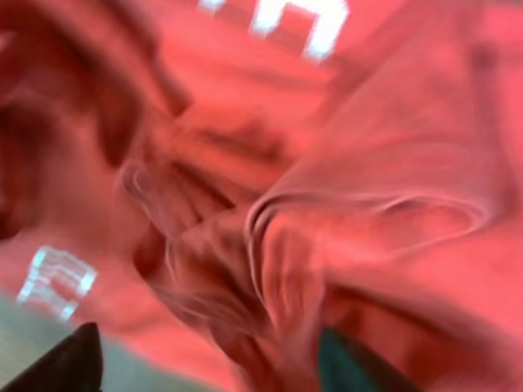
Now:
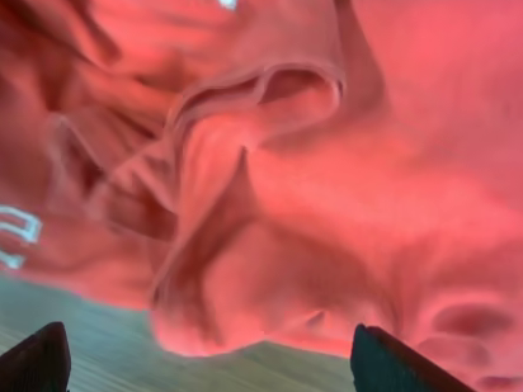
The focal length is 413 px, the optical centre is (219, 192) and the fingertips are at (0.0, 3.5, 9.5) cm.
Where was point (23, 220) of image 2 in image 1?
[79, 267]
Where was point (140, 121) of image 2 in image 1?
[212, 183]
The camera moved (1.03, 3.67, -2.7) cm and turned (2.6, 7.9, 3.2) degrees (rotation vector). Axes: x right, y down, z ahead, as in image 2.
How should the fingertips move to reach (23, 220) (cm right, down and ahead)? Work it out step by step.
Same point in image 1: (79, 267)
Lens distortion: small
Without the rotation = (79, 267) rotated by (-2.6, -7.9, -3.2) degrees = (16, 302)
Parallax in y = 302 - 220 = 82 px
Pixels from centre = 302 - 192 = 110 px
Depth = (focal length × move down - pixels from centre × move ahead) / parallax = (413 × 3.67 - 110 × (-2.7)) / 82 = (1515.71 - (-297)) / 82 = 1812.71 / 82 = 22.1 cm
Right of the camera = (x - centre x) × depth / focal length = (23 - 219) × 22.1 / 413 = -10.5 cm
Down from the camera = (y - centre y) × depth / focal length = (220 - 192) × 22.1 / 413 = 1.5 cm
From the fingertips = (right, down, depth) - fingertips = (-10.5, 1.5, 22.1) - (0.0, 3.5, 9.5) = (-10.5, -2.0, 12.6) cm
Between the fingers? no
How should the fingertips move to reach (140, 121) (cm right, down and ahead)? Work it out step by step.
Same point in image 1: (212, 183)
Lens distortion: small
Without the rotation = (212, 183) rotated by (-2.6, -7.9, -3.2) degrees = (155, 204)
Parallax in y = 204 - 121 = 83 px
Pixels from centre = 204 - 192 = 12 px
Depth = (focal length × move down - pixels from centre × move ahead) / parallax = (413 × 3.67 - 12 × (-2.7)) / 83 = (1515.71 - (-32.4)) / 83 = 1548.11 / 83 = 18.7 cm
Right of the camera = (x - centre x) × depth / focal length = (140 - 219) × 18.7 / 413 = -3.6 cm
Down from the camera = (y - centre y) × depth / focal length = (121 - 192) × 18.7 / 413 = -3.2 cm
From the fingertips = (right, down, depth) - fingertips = (-3.6, -3.2, 18.7) - (0.0, 3.5, 9.5) = (-3.6, -6.7, 9.2) cm
Between the fingers? no
